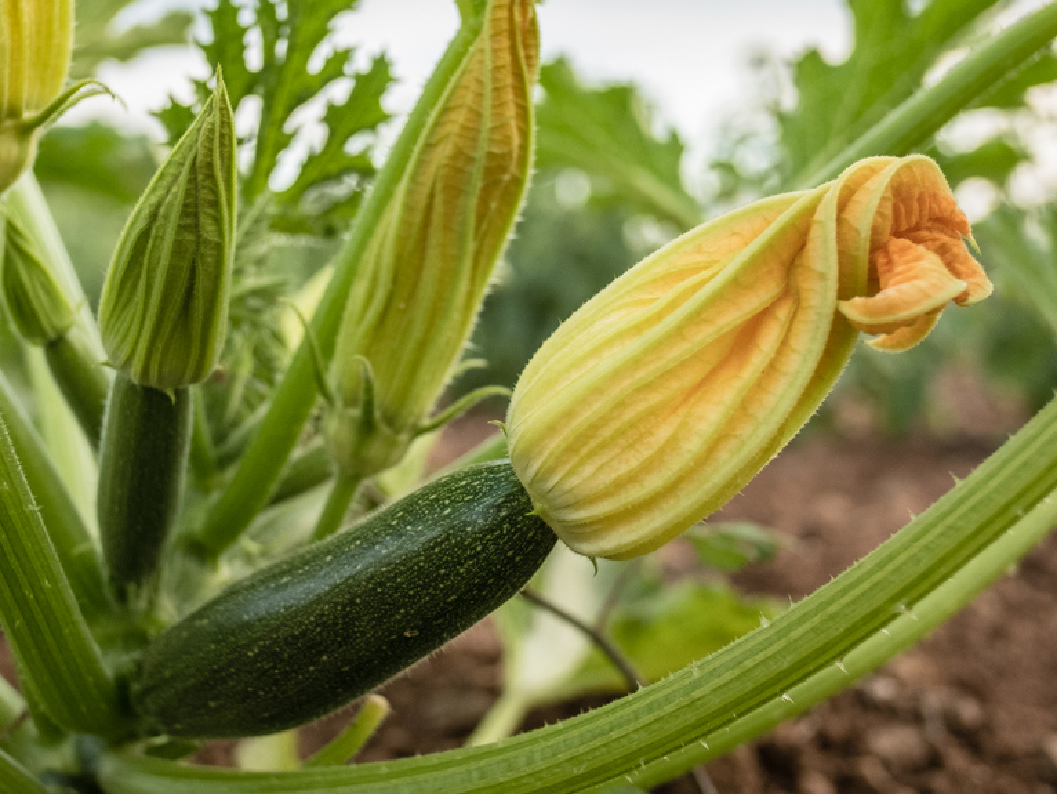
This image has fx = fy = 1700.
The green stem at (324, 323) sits 492 millimetres from the camera.
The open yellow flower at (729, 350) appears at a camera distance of 383 millimetres.
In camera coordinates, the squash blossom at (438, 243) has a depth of 445 millimetres.
